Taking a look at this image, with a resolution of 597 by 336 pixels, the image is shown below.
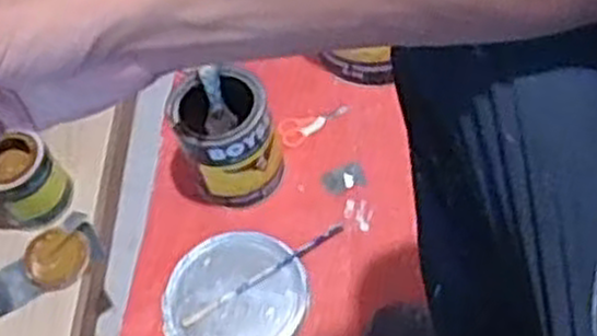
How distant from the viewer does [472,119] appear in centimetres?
44.3

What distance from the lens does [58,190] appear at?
838 millimetres

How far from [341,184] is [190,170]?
174 millimetres

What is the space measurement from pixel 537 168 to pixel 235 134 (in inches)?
19.44

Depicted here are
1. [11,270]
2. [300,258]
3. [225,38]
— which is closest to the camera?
[225,38]

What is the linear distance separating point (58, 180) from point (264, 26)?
51.2 centimetres

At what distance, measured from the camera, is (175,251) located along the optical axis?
3.136ft

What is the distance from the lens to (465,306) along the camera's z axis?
669mm

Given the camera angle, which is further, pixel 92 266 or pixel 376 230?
pixel 376 230

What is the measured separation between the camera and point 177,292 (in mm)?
912

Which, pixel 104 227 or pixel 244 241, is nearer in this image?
pixel 104 227

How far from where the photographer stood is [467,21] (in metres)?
0.392

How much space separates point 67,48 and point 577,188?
0.246 m

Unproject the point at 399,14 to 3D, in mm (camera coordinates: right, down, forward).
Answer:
(47, -71, 387)

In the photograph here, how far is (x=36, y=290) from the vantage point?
80.7 centimetres

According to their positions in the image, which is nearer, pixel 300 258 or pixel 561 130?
pixel 561 130

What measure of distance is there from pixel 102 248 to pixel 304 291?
210 millimetres

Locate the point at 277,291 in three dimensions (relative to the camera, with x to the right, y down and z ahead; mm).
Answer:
(-21, 128, 895)

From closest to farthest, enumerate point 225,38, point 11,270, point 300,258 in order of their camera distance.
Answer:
point 225,38 → point 11,270 → point 300,258

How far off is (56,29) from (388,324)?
21.53 inches

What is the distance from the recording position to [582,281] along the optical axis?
39.6 cm

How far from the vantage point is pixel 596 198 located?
1.333ft

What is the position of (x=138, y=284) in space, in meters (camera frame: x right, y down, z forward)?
(-0.174, 0.126, 0.944)
